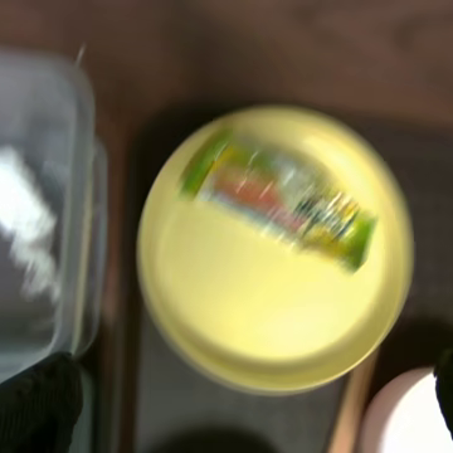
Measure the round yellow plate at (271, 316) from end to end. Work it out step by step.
Physical size ≈ 19.1 cm
Edges: (274, 107), (274, 391)
Size in the image = 391 − 107 = 284 px
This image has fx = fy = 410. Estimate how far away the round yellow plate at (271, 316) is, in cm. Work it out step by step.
Depth = focal length × physical size / size in the image = 410 × 19.1 / 284 = 27.6 cm
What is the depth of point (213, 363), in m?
0.261
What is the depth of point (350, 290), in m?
0.297
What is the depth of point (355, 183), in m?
0.300
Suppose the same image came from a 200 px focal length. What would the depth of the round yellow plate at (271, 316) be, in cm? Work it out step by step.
Depth = focal length × physical size / size in the image = 200 × 19.1 / 284 = 13.5 cm
